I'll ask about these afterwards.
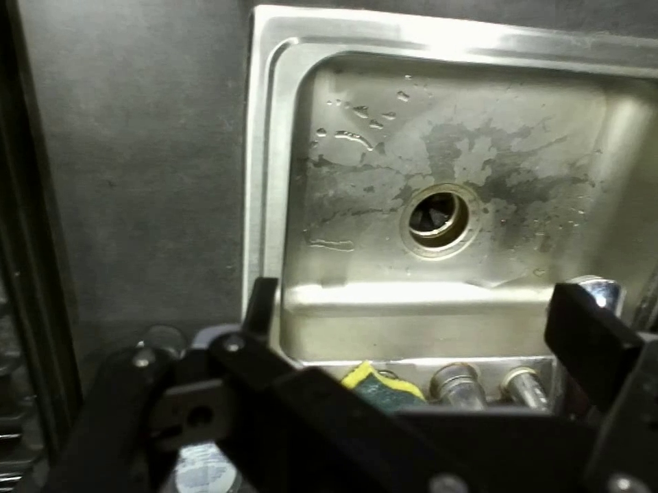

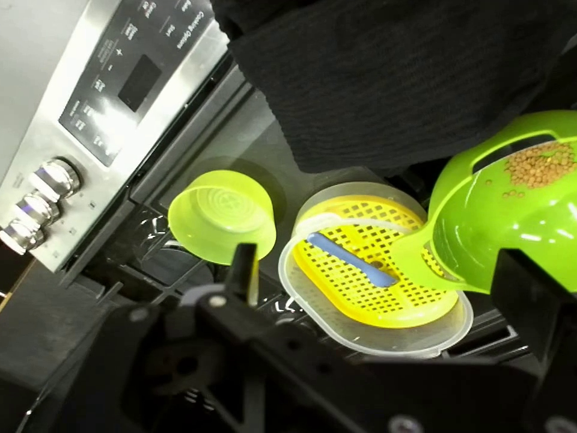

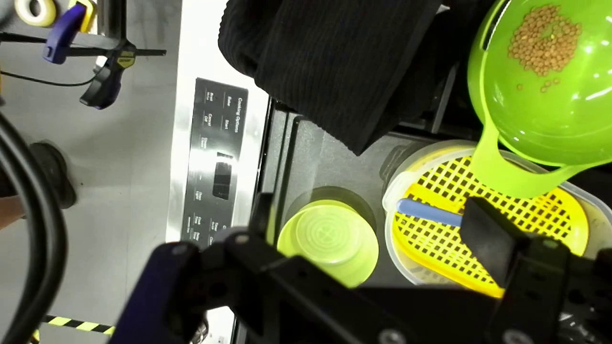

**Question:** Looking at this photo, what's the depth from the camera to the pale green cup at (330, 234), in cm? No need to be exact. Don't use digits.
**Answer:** Forty-six centimetres

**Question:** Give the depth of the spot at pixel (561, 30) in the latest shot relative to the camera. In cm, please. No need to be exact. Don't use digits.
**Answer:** Thirty-six centimetres

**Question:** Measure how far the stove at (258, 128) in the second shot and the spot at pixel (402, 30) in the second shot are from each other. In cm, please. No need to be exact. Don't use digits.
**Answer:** Twenty-two centimetres

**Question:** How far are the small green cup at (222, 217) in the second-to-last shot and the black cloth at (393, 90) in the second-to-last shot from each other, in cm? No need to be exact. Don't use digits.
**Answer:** Thirty-one centimetres

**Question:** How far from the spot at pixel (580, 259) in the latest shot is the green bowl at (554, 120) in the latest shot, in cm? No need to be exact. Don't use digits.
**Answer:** Thirty-three centimetres

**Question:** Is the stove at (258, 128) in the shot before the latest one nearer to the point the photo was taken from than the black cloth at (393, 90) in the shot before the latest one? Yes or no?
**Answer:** No

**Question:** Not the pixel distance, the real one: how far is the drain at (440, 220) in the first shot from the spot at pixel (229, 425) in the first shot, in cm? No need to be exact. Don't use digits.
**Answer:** Sixty-two centimetres

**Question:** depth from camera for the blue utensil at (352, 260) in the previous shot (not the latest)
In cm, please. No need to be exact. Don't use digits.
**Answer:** Forty-seven centimetres

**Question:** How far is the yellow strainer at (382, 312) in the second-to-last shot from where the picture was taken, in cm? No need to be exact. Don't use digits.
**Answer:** Fifty-nine centimetres

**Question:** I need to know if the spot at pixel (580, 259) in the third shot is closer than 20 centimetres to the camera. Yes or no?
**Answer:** Yes

